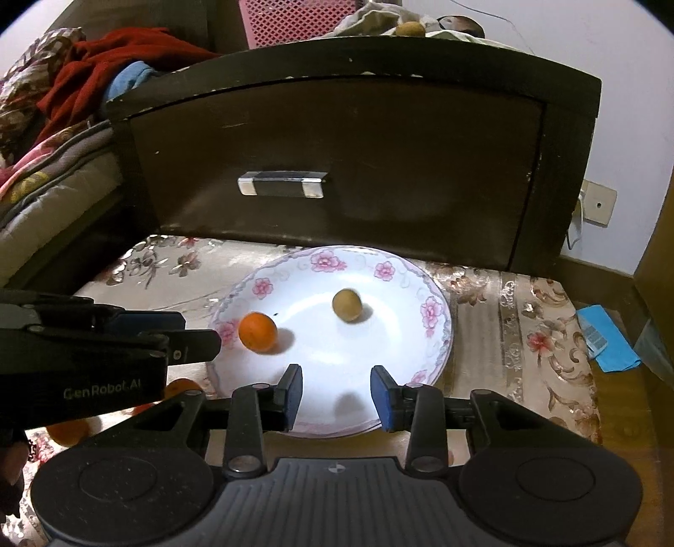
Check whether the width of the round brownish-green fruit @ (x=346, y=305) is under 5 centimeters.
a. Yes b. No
a. Yes
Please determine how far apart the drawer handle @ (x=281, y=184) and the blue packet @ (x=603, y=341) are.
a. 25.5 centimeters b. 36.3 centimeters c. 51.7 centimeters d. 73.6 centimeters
d. 73.6 centimeters
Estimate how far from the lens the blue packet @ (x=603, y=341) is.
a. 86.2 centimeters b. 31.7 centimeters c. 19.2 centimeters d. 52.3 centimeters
d. 52.3 centimeters
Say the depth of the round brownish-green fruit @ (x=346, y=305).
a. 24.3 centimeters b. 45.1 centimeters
a. 24.3 centimeters
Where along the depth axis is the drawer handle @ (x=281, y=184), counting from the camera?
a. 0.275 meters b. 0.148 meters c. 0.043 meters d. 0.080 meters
a. 0.275 meters
